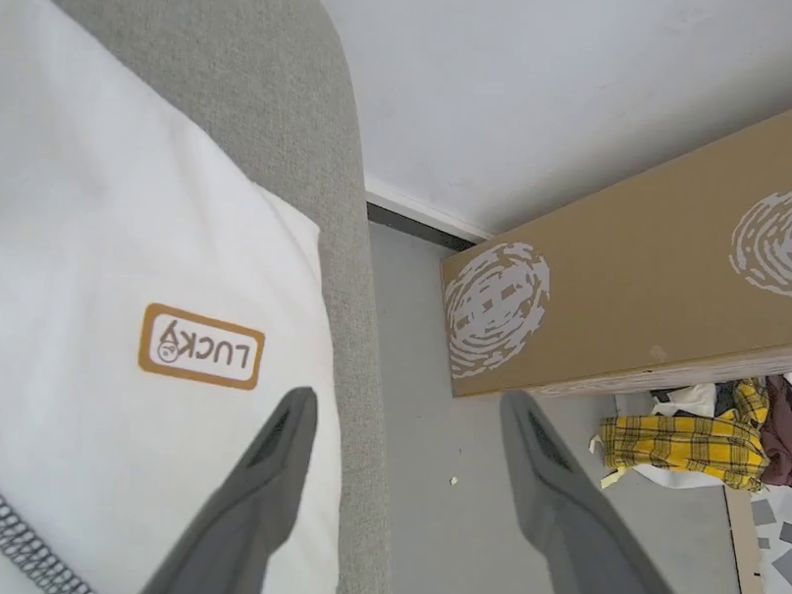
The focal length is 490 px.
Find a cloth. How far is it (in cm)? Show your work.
Location: (710, 446)
Edge pixels: (601, 435), (759, 435)
Size in the image = 759 - 601 = 158 px
True size ~ 31.3 cm
Distance = focal length * true size / size in the image = 490 * 31.3 / 158 = 97.1 cm
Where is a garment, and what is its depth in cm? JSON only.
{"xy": [788, 472], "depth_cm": 97.9}
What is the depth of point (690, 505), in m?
1.36
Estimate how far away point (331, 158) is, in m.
0.28
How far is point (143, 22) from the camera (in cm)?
20.6
